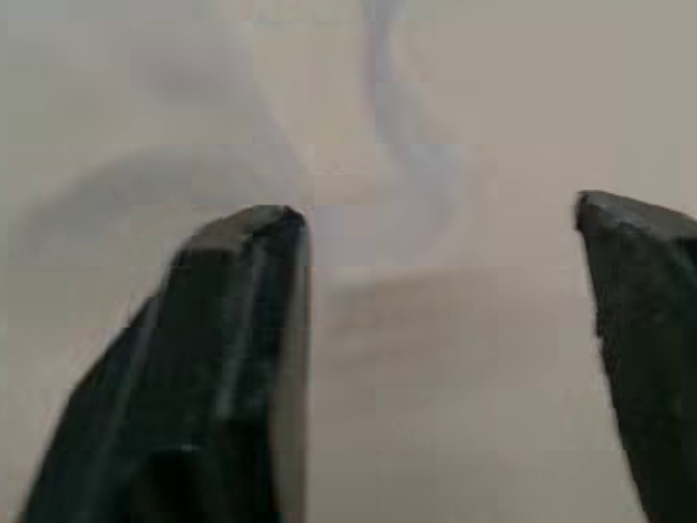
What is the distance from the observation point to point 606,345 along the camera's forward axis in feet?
0.306

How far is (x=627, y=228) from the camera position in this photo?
0.084m

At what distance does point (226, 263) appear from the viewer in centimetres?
7.2

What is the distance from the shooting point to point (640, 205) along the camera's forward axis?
9.2 centimetres

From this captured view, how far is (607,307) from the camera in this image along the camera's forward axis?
9.3 centimetres

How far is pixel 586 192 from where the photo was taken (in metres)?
0.101

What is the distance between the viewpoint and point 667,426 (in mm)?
73

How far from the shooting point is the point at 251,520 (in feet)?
0.215
